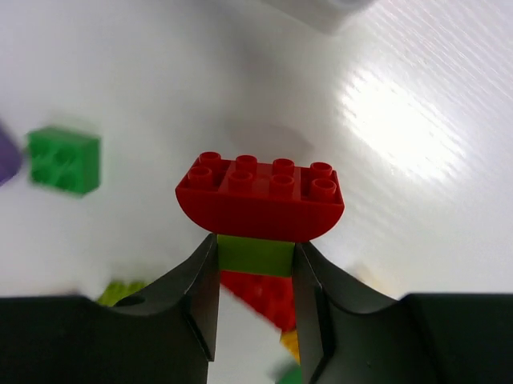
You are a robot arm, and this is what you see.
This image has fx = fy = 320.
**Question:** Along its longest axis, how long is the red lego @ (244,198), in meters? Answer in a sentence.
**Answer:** The maximum extent of the red lego @ (244,198) is roughly 0.062 meters.

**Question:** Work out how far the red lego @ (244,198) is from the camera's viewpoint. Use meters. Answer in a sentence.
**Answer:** The camera sees the red lego @ (244,198) at a depth of 0.115 meters.

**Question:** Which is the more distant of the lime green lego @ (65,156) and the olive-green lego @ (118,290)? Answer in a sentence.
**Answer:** From the camera's viewpoint, the farther of the lime green lego @ (65,156) and the olive-green lego @ (118,290) is the olive-green lego.

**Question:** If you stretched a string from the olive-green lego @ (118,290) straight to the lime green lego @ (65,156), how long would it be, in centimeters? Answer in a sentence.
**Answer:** The 3D distance between the olive-green lego @ (118,290) and the lime green lego @ (65,156) comes to 9.5 centimeters.

